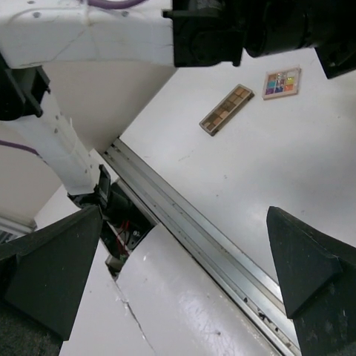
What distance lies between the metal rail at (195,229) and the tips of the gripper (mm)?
402

